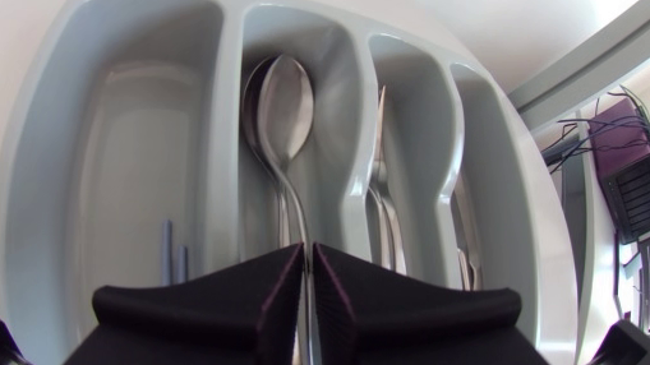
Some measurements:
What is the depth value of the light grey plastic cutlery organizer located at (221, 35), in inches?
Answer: 4.0
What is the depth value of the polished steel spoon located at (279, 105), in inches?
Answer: 5.7
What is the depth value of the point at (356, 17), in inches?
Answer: 5.6
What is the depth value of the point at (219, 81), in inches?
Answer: 3.8
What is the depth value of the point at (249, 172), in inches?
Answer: 5.7
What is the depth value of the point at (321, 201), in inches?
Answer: 5.9
